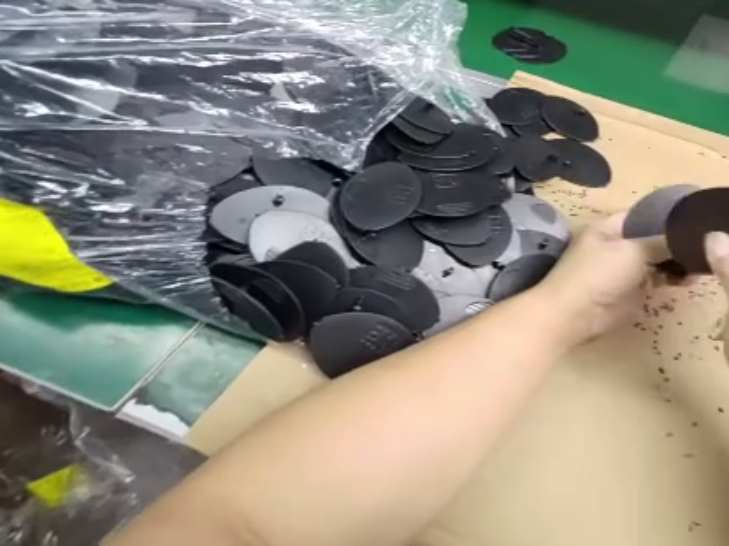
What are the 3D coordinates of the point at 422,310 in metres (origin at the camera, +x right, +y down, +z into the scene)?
(0.038, 0.031, 0.384)

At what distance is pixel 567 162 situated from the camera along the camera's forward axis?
0.44m

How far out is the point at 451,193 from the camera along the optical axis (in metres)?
0.39

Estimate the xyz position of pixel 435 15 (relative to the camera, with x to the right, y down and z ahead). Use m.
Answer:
(0.040, -0.228, 0.337)

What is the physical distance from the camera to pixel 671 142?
455 millimetres

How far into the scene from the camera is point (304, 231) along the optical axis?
39.3 cm

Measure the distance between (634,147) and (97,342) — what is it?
44.7 centimetres

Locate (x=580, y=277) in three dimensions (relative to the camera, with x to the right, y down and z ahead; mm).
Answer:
(129, 8, 335)

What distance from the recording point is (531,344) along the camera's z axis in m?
0.33

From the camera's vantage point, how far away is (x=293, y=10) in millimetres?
344

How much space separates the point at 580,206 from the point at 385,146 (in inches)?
6.80

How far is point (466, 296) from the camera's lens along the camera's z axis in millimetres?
394

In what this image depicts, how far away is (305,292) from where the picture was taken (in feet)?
1.23

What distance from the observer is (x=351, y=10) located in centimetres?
34.3

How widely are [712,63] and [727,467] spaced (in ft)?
4.73
